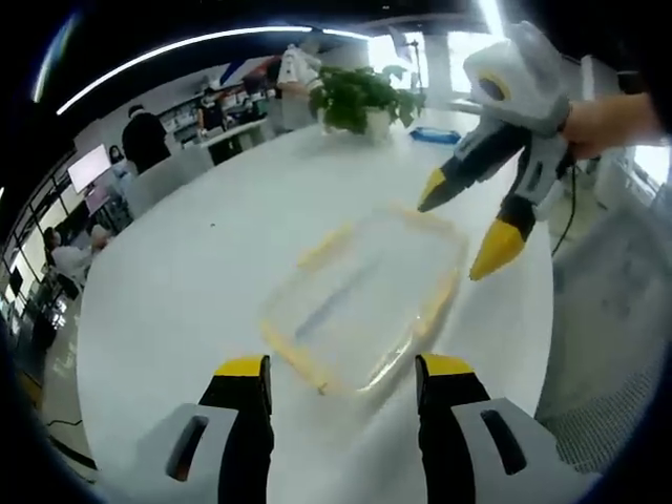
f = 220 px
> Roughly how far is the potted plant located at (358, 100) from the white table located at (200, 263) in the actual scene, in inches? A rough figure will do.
24
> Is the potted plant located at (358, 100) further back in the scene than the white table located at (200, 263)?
Yes.
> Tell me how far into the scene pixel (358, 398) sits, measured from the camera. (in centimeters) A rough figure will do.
16
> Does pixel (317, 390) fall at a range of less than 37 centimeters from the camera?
Yes.
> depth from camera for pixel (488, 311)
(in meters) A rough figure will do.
0.19
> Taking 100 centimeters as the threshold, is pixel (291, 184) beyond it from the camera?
No.
